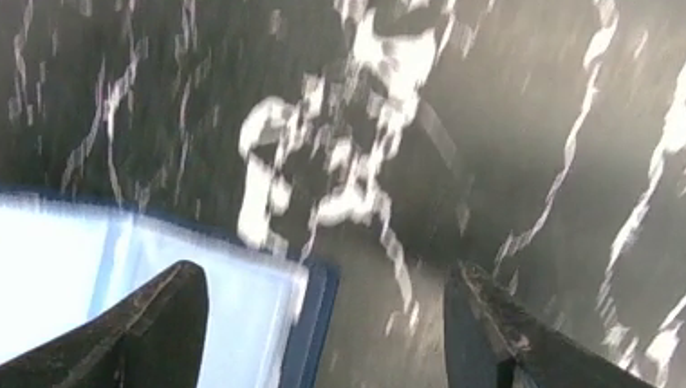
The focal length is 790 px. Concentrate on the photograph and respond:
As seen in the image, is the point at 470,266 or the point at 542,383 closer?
the point at 542,383

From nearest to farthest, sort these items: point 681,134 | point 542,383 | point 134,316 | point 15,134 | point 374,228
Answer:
point 542,383
point 134,316
point 681,134
point 374,228
point 15,134

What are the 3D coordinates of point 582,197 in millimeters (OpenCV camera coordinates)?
(77, 1, 249)

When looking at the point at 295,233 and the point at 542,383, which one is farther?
the point at 295,233

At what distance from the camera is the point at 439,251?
261 mm

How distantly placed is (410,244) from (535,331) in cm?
15.9

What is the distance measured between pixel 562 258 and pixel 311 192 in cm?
8.6

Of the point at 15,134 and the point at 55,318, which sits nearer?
the point at 55,318

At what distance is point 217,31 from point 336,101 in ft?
0.162

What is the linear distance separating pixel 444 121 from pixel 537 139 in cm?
3.0

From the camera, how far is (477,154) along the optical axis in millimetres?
256

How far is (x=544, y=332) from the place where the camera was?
0.105 meters

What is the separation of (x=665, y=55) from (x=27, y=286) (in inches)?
8.66

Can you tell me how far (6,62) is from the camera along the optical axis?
0.293 m

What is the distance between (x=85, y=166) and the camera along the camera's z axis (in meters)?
0.288

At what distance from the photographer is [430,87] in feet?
0.845

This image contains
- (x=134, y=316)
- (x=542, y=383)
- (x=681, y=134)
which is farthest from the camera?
(x=681, y=134)

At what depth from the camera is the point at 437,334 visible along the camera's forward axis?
0.263 m

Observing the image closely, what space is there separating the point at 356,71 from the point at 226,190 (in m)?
0.062

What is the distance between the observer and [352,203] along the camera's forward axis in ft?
0.874

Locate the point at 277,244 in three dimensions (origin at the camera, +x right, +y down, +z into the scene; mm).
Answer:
(-23, 18, 274)

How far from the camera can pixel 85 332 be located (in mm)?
106

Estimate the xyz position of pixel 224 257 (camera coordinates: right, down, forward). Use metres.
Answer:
(-0.041, 0.022, 0.274)
